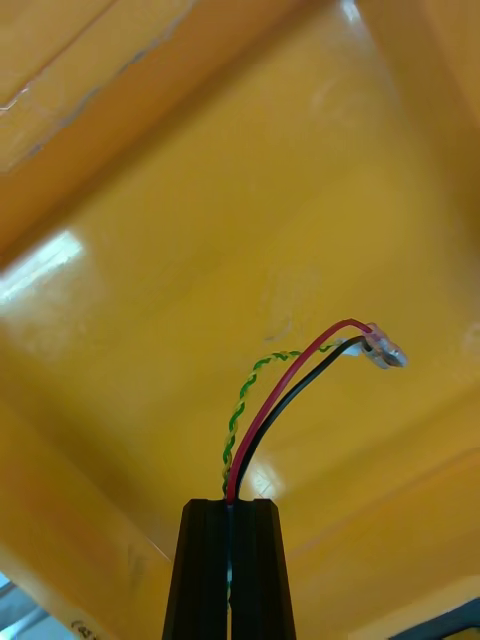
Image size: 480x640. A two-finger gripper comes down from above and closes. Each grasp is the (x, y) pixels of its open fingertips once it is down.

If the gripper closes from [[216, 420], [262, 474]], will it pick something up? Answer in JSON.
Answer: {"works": true}

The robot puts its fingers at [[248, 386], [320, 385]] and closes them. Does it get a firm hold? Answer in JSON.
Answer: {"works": false, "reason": "slips"}

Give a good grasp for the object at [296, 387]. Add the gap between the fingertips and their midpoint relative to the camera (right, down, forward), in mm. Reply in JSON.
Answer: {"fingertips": [[218, 480], [309, 366]], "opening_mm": 89, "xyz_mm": [17, 60, 223]}

